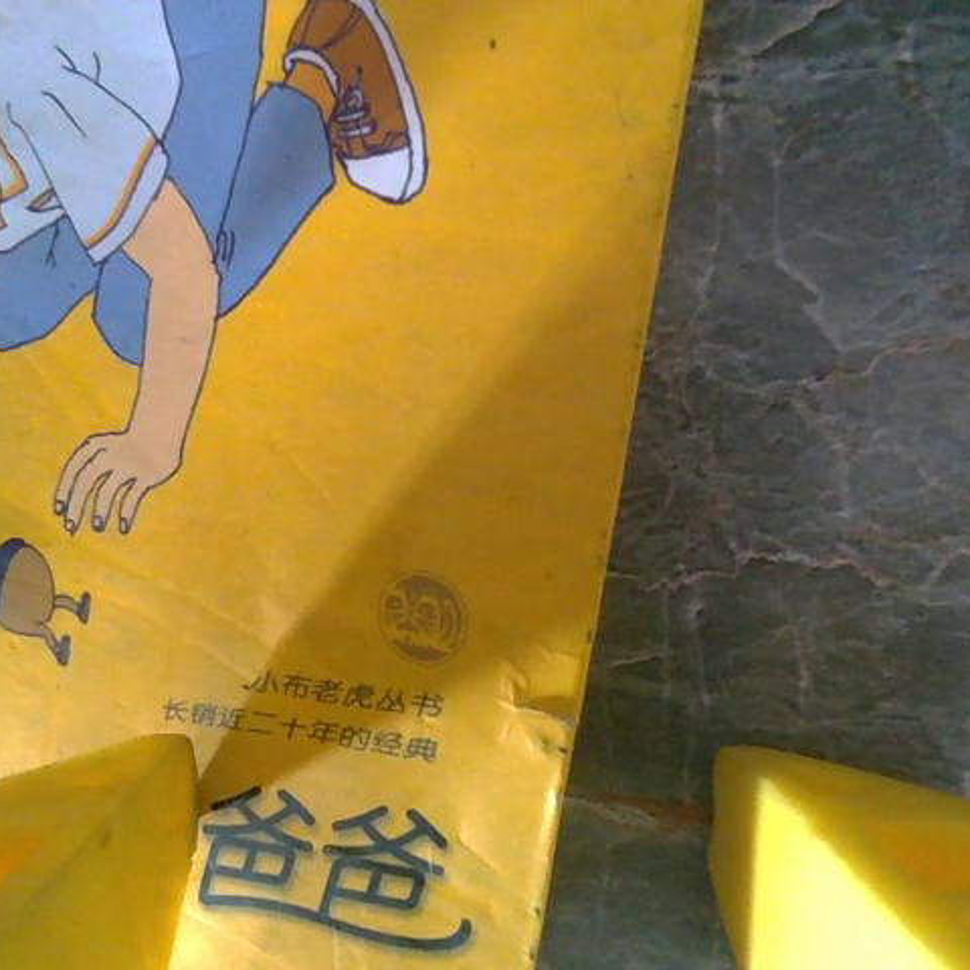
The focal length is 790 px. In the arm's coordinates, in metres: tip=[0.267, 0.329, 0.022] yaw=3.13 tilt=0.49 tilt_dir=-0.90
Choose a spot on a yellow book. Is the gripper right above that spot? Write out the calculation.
Yellow book: at (231, 334)
Spot straight below the gripper: (455, 775)
Offset right in the picture ≈ -0.024 m
Offset up in the picture ≈ 0.052 m
Picture right, in the arm's axes = (cos(yaw), sin(yaw)) = (cos(3.13), sin(3.13)) = (-1.000, 0.012)
Picture up, in the arm's axes = (-sin(yaw), cos(yaw)) = (-0.012, -1.000)
Move = offset right · picture right + offset up · picture up = -0.024 · (-1.000, 0.012) + 0.052 · (-0.012, -1.000) = (0.023, -0.052) m
Target = tip + move = (0.267, 0.329) + (0.023, -0.052) = (0.290, 0.277) m
Length of the move = √(0.023² + (-0.052)²) = 0.057 m
Lined up (within 0.02 m)? 0.057 ≥ 0.02, so no
